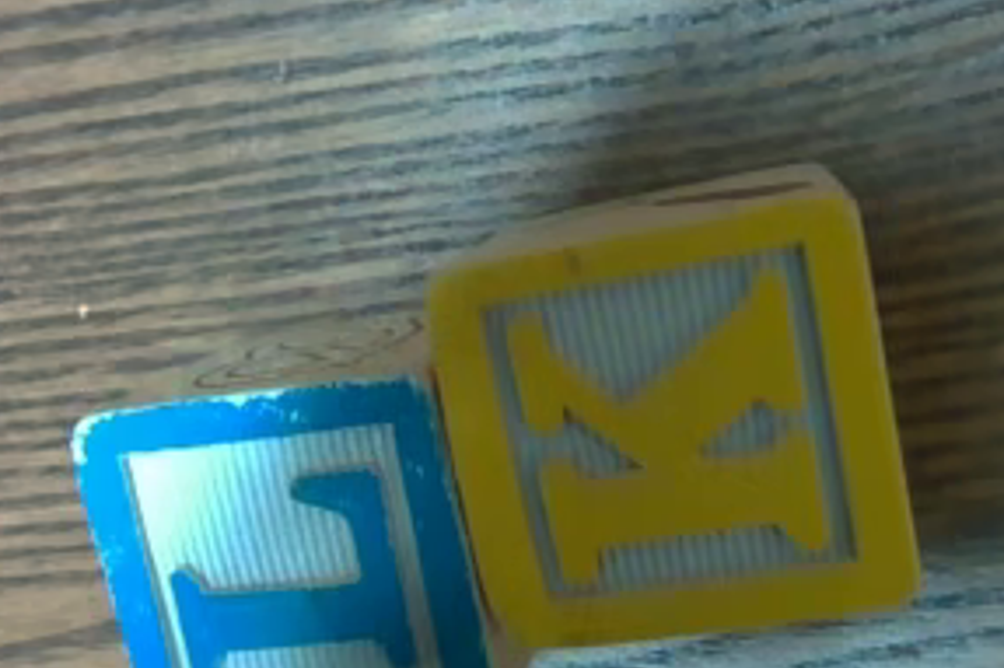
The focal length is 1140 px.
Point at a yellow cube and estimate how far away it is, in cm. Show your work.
Location: (652, 327)
Edges: (454, 453), (885, 378)
Span in pixels = sqrt((885 - 454)**2 + (453 - 378)**2) = 437 px
Physical span ~ 2.9 cm
Depth = focal length * physical span / span in pixels = 1140 * 2.9 / 437 = 7.6 cm
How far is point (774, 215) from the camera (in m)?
0.073
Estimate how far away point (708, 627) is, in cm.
8.0
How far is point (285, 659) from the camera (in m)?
0.086
